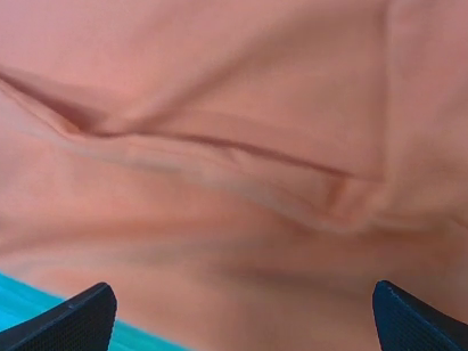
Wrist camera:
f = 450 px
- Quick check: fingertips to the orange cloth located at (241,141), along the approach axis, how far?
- 52 mm
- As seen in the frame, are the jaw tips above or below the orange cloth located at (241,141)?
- below
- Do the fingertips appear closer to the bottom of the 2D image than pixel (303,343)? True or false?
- false
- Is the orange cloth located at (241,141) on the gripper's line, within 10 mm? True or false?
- false
